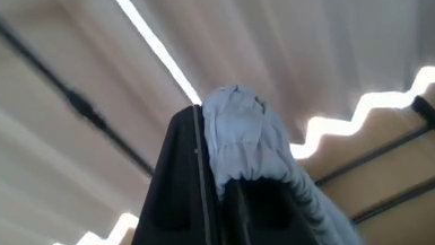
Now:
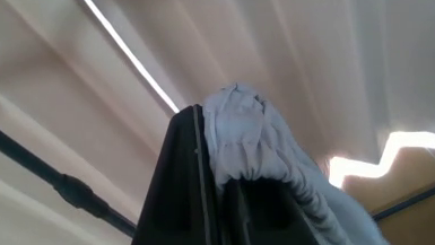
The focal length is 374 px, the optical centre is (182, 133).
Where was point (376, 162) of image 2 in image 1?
[349, 119]
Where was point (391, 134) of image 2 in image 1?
[362, 97]
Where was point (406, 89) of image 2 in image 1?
[371, 50]
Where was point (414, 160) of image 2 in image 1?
[382, 119]
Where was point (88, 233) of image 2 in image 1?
[90, 181]
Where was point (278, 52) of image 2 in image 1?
[253, 10]
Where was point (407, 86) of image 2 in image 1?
[372, 47]
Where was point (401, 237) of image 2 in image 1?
[368, 184]
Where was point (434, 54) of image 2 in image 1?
[393, 16]
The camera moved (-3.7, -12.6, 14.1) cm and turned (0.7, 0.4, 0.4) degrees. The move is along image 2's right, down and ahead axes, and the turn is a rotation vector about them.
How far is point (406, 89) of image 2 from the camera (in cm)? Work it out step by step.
In image 1: (371, 50)
Lens distortion: small
Corrected for the turn = (371, 50) rotated by (-0.7, -0.4, -0.4) degrees = (367, 54)
Shift in x = 367 - 406 = -39 px
Pixels from centre = 367 - 182 = 185 px
Depth = (focal length * move right - pixels from centre * move ahead) / shift = (374 * (-3.7) - 185 * 14.1) / (-39) = (-1383.8 - 2608.5) / (-39) = -3992.3 / (-39) = 102.4 cm
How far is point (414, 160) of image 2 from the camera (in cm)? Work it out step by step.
In image 1: (382, 119)
Lens distortion: small
Corrected for the turn = (382, 119) rotated by (-0.7, -0.4, -0.4) degrees = (378, 122)
Shift in y = 122 - 160 = -38 px
Pixels from centre = 122 - 133 = -11 px
Depth = (focal length * move down - pixels from centre * move ahead) / shift = (374 * (-12.6) - (-11) * 14.1) / (-38) = (-4712.4 - (-155.1)) / (-38) = -4557.3 / (-38) = 119.9 cm
